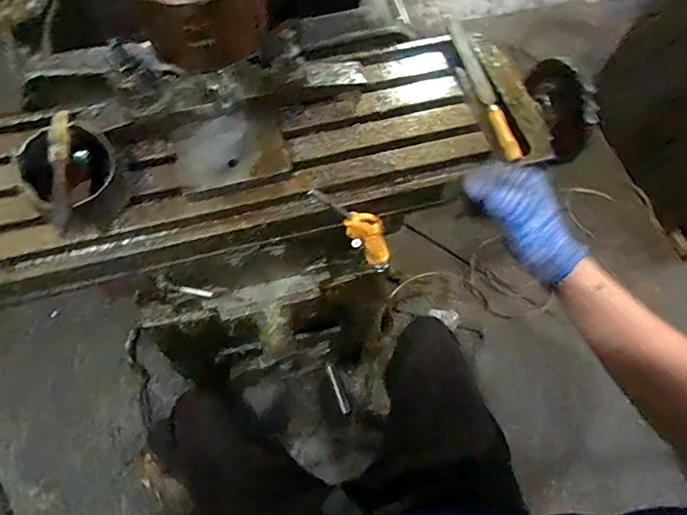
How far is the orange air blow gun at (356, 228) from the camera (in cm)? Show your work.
Opposite edges: (315, 187), (383, 269)
Physical size parallel to the image plane ≈ 13.6 cm
Apparent size = √((383 - 315)² + (269 - 187)²) = 107 px
Focal length ≈ 450 px
Depth = focal length × physical size / apparent size = 450 × 13.6 / 107 = 57.2 cm
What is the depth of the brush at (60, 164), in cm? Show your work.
Opposite edges: (58, 111), (61, 232)
Physical size parallel to the image plane ≈ 13.0 cm
Apparent size = √((61 - 58)² + (232 - 111)²) = 121 px
Depth = focal length × physical size / apparent size = 450 × 13.0 / 121 = 48.3 cm
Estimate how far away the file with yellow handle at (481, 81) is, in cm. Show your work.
Opposite edges: (446, 17), (514, 161)
Physical size parallel to the image plane ≈ 21.4 cm
Apparent size = √((514 - 446)² + (161 - 17)²) = 159 px
Depth = focal length × physical size / apparent size = 450 × 21.4 / 159 = 60.6 cm
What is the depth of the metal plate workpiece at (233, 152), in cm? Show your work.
Opposite edges: (176, 164), (284, 140)
Physical size parallel to the image plane ≈ 13.4 cm
Apparent size = √((284 - 176)² + (164 - 140)²) = 111 px
Depth = focal length × physical size / apparent size = 450 × 13.4 / 111 = 54.3 cm
